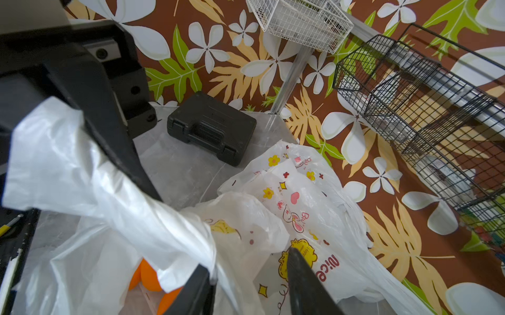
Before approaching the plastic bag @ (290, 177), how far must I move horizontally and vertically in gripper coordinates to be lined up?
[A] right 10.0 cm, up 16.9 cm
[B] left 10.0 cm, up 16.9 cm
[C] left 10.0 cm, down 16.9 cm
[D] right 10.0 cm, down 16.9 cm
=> [D] right 10.0 cm, down 16.9 cm
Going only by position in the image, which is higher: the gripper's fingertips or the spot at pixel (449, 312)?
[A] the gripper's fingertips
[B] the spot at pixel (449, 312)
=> [A] the gripper's fingertips
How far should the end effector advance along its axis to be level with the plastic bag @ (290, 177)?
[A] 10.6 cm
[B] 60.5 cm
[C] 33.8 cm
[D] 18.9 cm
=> [C] 33.8 cm
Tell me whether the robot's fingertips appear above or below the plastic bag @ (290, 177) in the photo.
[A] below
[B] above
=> [A] below
